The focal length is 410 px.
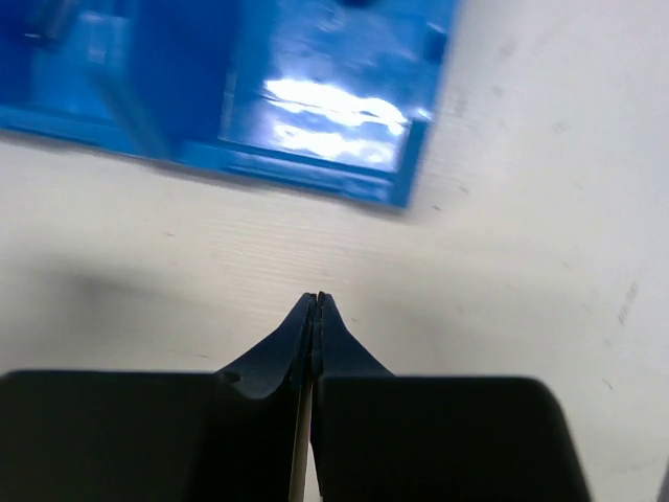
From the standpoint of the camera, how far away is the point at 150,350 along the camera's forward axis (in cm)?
32.7

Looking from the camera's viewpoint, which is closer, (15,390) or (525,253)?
(15,390)

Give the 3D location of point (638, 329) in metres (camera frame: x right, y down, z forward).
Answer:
(0.204, 0.049, 0.272)

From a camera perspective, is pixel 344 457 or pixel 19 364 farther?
pixel 19 364

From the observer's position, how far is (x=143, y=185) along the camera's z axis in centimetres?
30.8

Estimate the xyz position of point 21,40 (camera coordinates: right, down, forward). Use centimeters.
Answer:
(-22.0, -15.2, 28.4)

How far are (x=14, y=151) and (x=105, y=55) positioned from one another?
0.680 feet

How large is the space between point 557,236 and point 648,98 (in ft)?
0.325

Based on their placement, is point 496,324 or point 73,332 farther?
point 73,332

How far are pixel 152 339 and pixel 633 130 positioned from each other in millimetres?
372

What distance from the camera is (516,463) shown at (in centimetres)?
3.0

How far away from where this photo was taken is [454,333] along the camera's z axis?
0.951ft

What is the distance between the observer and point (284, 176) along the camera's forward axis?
0.805ft

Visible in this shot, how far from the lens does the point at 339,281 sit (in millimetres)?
297

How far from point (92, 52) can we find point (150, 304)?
0.196m

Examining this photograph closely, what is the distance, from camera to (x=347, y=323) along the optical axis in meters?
0.300

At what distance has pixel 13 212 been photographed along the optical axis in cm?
32.7

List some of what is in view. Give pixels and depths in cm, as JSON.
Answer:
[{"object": "tray", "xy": [314, 115], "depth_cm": 28.0}]
